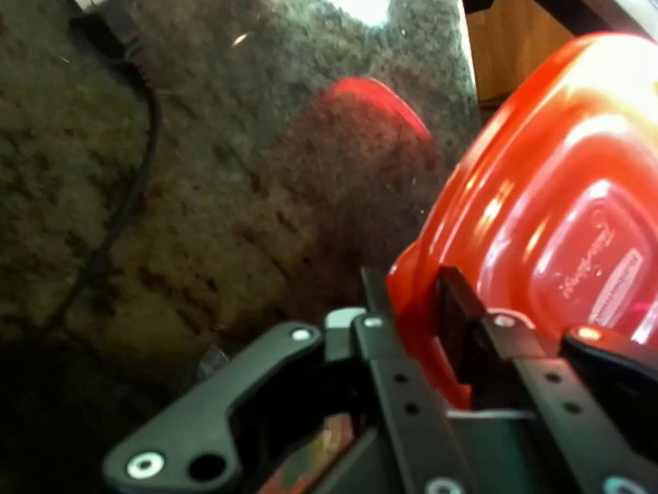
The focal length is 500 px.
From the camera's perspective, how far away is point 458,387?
6.38 inches

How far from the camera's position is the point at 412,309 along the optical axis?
0.515ft

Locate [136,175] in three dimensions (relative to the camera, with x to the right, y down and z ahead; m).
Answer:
(-0.088, -0.033, 0.229)

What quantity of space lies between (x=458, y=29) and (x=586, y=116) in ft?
0.476

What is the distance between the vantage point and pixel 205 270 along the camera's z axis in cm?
25.2

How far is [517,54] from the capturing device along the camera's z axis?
131.8 cm

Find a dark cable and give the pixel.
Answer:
(136, 185)

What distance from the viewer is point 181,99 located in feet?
0.753

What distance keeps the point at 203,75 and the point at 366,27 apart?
0.087 m

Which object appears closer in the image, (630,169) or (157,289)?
(630,169)

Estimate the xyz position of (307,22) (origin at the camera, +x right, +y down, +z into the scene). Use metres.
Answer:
(-0.011, -0.109, 0.245)

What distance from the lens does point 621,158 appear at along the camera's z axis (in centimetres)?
16.9

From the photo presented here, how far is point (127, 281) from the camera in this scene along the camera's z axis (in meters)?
0.238

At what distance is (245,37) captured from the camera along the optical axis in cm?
23.5

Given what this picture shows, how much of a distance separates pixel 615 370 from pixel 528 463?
41 millimetres

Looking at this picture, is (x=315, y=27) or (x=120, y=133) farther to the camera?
(x=315, y=27)

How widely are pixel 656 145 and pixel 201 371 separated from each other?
0.728ft

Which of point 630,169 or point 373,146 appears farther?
point 373,146
